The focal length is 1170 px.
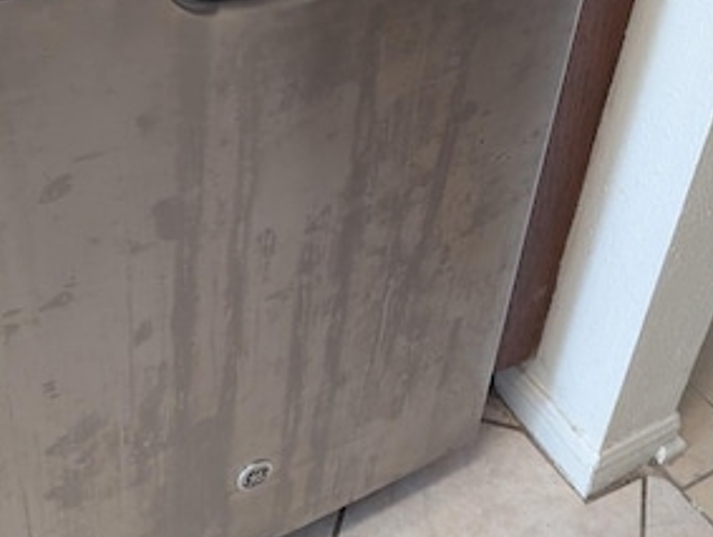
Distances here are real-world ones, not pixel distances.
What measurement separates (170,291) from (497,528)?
2.11ft

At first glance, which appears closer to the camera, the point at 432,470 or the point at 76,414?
the point at 76,414

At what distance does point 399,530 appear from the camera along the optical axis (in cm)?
140

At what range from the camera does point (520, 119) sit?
3.50 ft

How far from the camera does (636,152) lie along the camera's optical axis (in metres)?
1.21

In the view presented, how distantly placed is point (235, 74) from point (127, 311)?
0.22 metres

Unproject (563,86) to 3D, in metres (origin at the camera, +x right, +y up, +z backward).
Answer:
(0.20, 0.18, -1.14)

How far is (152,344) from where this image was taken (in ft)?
3.18

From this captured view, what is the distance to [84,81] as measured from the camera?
77cm

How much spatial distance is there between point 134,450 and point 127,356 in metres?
0.12

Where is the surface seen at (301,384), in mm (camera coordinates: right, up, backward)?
(-54, -110, -1127)

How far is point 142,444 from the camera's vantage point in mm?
1050

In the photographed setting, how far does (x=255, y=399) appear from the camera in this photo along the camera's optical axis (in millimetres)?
1101

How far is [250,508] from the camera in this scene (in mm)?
1216

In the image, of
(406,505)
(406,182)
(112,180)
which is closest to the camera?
(112,180)

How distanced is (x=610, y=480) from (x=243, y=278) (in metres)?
0.68

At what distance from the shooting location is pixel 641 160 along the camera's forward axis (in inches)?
47.6

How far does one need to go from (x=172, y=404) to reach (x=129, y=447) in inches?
2.2

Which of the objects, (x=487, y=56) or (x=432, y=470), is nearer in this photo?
(x=487, y=56)

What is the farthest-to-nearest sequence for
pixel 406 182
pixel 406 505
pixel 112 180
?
1. pixel 406 505
2. pixel 406 182
3. pixel 112 180

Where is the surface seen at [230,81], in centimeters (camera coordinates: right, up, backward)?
(-9, 14, -84)

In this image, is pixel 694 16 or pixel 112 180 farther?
pixel 694 16

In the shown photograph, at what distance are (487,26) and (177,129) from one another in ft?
0.93
